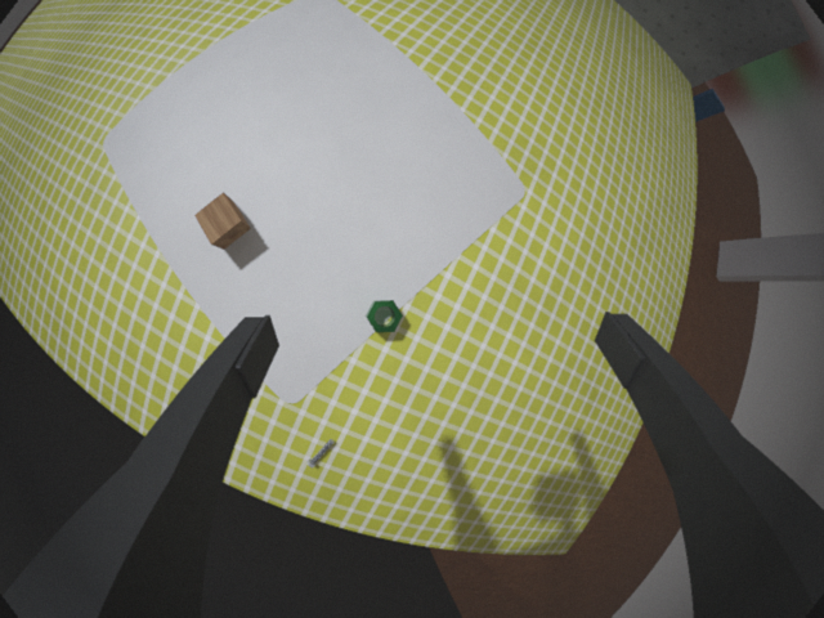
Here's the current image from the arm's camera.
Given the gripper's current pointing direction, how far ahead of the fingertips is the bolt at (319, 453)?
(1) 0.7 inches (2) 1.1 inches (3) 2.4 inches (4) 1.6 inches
3
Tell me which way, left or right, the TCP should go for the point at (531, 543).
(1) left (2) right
2
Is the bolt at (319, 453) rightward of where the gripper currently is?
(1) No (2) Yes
1
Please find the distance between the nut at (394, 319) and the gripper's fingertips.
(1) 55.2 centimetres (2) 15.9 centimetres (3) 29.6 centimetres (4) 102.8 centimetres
2
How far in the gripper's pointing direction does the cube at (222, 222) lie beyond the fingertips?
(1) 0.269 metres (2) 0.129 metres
2
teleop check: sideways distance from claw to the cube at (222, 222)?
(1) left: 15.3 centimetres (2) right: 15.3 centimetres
1
